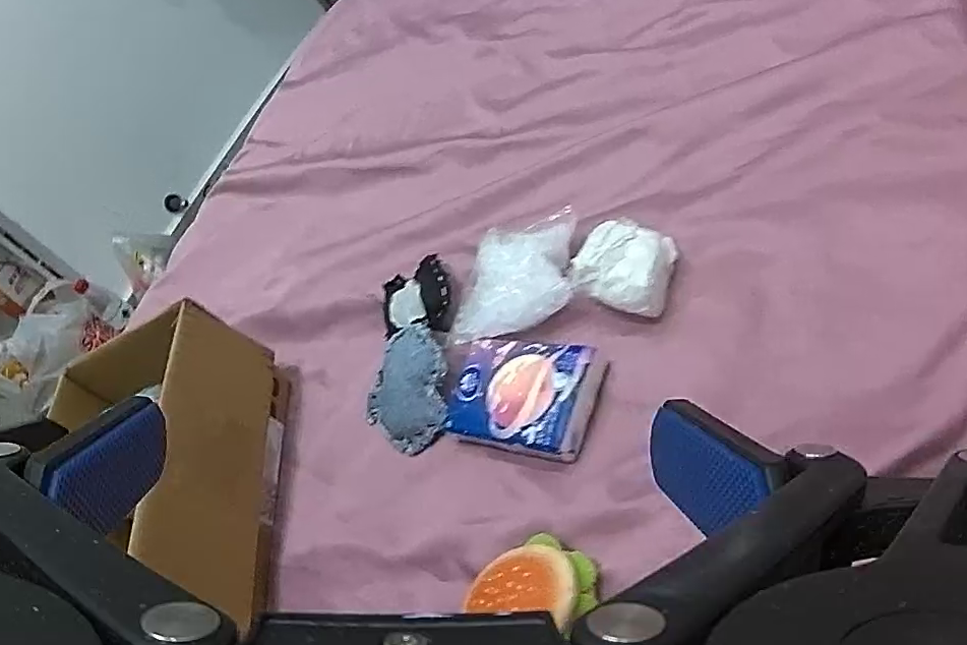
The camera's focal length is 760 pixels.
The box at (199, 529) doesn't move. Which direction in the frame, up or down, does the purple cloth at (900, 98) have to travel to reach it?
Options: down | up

down

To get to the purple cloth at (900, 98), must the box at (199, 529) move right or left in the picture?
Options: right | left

right

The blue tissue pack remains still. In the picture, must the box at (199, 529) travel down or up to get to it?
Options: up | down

up

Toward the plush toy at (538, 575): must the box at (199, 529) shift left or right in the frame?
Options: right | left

right

